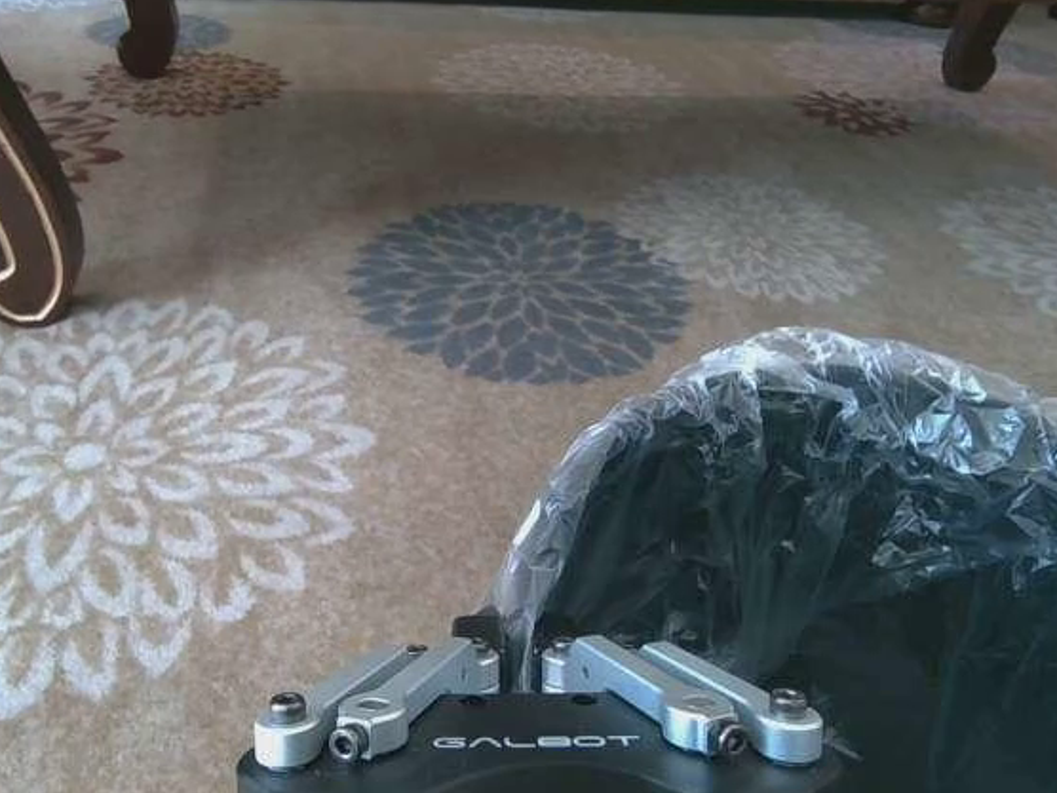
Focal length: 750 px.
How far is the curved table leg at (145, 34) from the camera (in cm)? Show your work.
Physical size ≈ 7.7 cm
Opposite edges: (126, 34), (177, 34)
Apparent size = 177 − 126 = 51 px
Depth = focal length × physical size / apparent size = 750 × 7.7 / 51 = 113.2 cm
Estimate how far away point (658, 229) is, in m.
0.953
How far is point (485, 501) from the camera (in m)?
0.600
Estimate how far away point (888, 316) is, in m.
0.841
